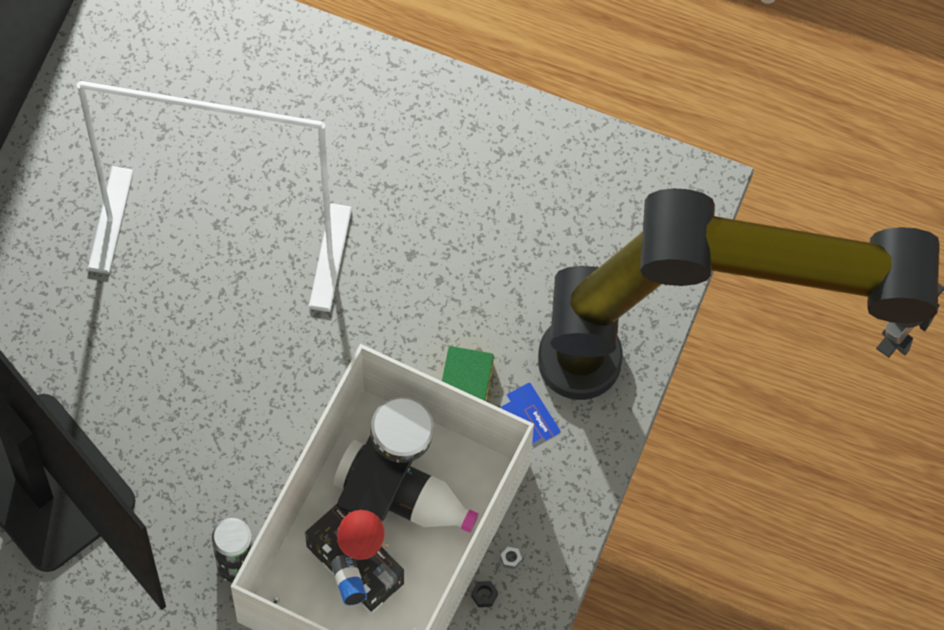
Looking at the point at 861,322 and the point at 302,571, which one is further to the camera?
the point at 861,322

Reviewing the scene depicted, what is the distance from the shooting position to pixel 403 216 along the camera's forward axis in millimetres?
4831

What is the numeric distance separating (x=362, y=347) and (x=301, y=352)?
0.657 feet

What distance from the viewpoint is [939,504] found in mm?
5449

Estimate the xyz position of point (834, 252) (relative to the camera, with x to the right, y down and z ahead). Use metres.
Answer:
(0.462, -0.079, 4.314)

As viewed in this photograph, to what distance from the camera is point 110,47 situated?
4922 mm

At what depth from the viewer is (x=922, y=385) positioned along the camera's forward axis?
18.117 ft

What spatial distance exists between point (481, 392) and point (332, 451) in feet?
0.730

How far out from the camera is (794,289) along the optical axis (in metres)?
5.580

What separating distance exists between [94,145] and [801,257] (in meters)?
0.977

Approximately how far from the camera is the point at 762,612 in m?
5.379

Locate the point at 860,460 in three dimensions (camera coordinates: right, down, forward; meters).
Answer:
(0.628, 0.235, 5.474)

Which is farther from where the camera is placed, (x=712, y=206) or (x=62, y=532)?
(x=62, y=532)

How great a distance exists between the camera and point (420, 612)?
15.146 feet

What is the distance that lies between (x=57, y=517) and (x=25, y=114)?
61.6 cm

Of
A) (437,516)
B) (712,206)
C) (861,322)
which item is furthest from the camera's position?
(861,322)

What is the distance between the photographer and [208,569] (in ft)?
15.217
